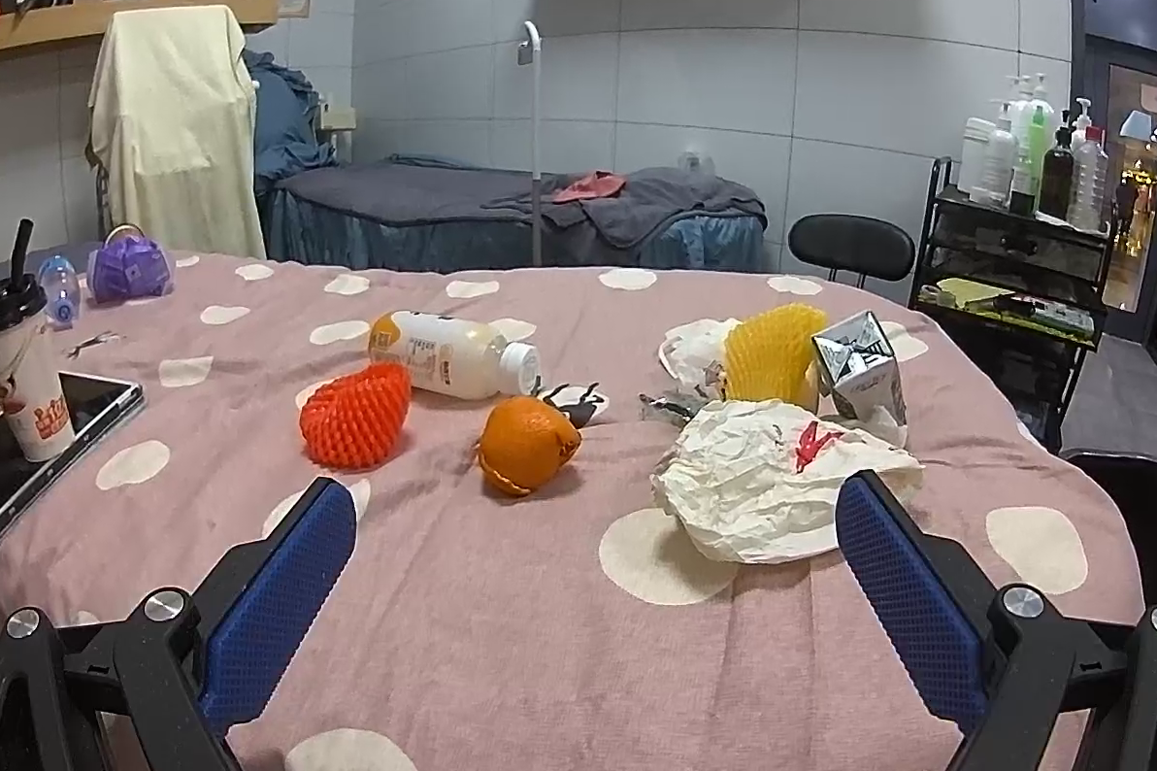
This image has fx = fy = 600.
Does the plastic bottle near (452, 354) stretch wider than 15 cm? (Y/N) N.
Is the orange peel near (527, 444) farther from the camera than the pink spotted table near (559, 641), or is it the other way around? The orange peel.
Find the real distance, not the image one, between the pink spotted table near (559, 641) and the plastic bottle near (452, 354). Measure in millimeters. 259 mm.
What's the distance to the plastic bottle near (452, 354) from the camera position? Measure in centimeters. 43.9 cm.
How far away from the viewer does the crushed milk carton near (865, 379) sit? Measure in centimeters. 35.0 cm.
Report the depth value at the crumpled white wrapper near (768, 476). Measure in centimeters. 28.9 cm.
